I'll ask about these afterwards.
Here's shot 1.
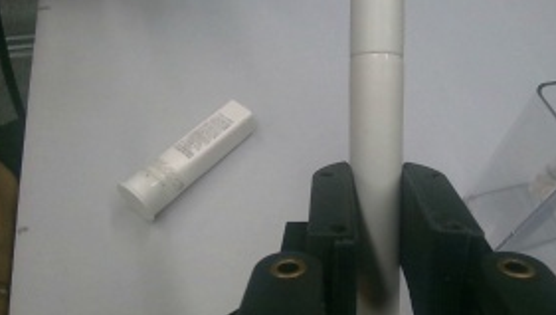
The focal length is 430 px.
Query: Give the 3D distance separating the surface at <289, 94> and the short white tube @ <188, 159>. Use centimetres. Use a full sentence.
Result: In the real scene, the surface at <289, 94> and the short white tube @ <188, 159> are separated by 9.9 centimetres, point to point.
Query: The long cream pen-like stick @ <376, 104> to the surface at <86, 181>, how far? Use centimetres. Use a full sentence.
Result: The long cream pen-like stick @ <376, 104> and the surface at <86, 181> sit about 22.5 centimetres from each other.
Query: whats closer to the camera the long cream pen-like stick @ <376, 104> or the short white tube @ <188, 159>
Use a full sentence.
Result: In the comparison between the long cream pen-like stick @ <376, 104> and the short white tube @ <188, 159>, the closer to the camera is the long cream pen-like stick.
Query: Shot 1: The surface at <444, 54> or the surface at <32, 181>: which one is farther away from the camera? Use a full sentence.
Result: Of the pair the surface at <444, 54> and the surface at <32, 181>, the one farther out is the surface at <444, 54>.
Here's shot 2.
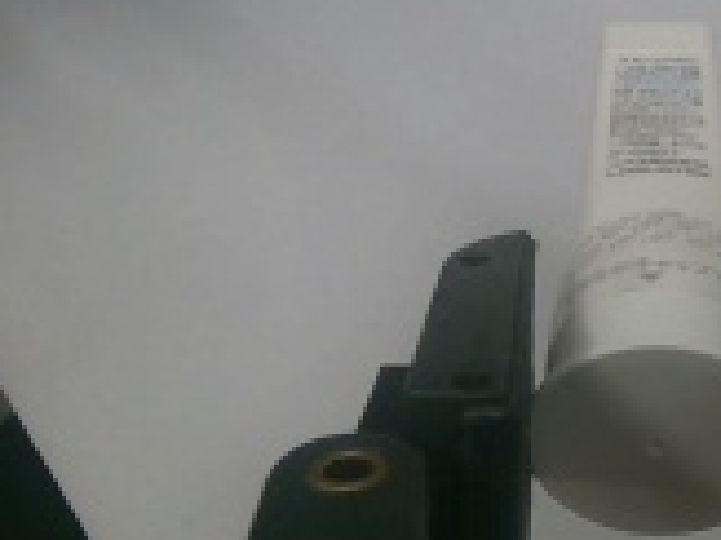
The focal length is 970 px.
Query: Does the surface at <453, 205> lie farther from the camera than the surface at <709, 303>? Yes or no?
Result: yes
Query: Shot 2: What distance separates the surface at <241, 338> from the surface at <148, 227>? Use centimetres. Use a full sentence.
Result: The Euclidean distance from the surface at <241, 338> to the surface at <148, 227> measures 4.0 centimetres.
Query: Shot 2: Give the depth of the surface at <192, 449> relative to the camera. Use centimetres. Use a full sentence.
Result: The surface at <192, 449> lies at roughly 20.1 centimetres from the camera.
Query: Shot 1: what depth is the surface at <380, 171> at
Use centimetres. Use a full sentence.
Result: The estimated depth of the surface at <380, 171> from the camera is 9.5 centimetres.
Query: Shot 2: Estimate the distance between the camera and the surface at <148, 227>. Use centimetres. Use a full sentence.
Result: The range from the camera to the surface at <148, 227> is 23.2 centimetres.
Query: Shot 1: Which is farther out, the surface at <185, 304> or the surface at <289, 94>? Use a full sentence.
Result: Of the surface at <185, 304> and the surface at <289, 94>, the more remote from the camera is the surface at <289, 94>.
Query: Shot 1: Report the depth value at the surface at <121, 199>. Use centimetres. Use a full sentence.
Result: Looking through the camera, the surface at <121, 199> is about 26.6 centimetres away.
